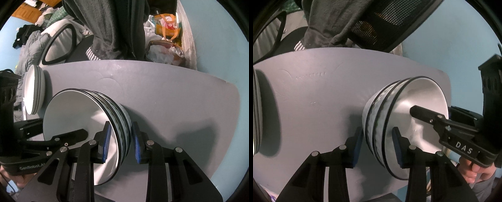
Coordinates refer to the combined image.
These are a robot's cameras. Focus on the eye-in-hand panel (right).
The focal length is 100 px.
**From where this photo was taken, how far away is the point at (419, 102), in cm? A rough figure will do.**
~13 centimetres

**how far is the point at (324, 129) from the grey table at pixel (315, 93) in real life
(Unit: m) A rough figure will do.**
~0.06 metres

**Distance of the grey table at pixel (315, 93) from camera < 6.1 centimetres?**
nope

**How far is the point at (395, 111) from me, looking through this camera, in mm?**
~142 millimetres

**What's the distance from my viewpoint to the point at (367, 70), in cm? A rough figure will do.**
~14 centimetres

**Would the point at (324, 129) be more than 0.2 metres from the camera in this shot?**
nope

